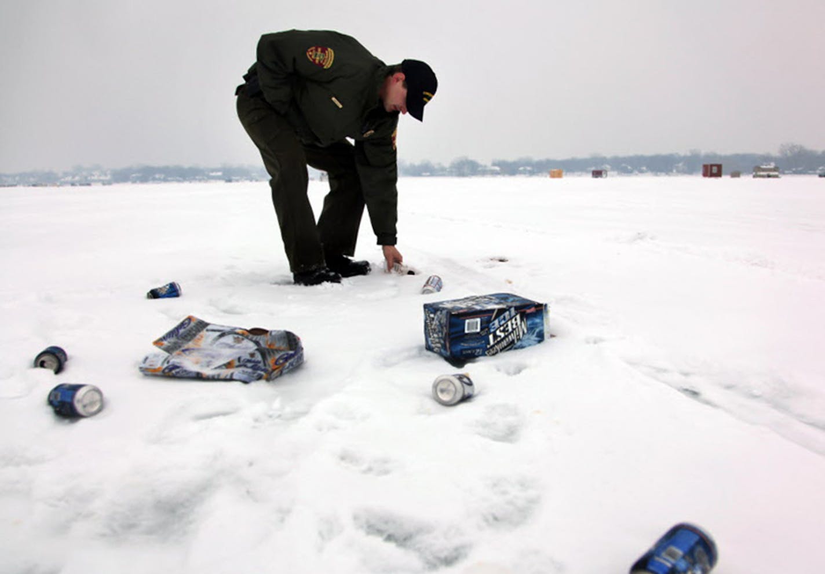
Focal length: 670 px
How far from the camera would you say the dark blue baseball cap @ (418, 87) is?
About 8.1ft.

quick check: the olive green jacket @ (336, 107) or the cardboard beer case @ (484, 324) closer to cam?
The cardboard beer case.

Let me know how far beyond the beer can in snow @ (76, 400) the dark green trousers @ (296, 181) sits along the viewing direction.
About 3.9ft.

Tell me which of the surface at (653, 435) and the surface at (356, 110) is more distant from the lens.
The surface at (356, 110).

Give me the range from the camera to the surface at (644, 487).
About 4.2ft.

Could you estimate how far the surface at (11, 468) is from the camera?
About 4.4ft.

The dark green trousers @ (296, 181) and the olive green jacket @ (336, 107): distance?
About 1.1ft.

